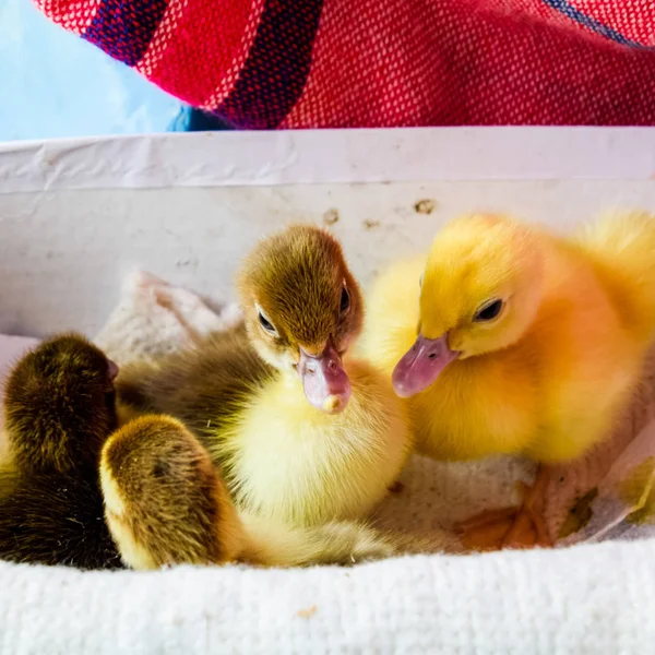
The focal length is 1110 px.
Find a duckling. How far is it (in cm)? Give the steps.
Pixel: (287, 391)
Edges: (252, 251), (320, 524)
Size in the image = √((320 − 252)² + (524 − 251)²) = 281 px
True size ≈ 7.5 cm
Depth = focal length × true size ÷ size in the image = 1110 × 7.5 ÷ 281 = 29.6 cm
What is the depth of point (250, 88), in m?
0.374
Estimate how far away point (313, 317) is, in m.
0.265
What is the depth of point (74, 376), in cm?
29.1
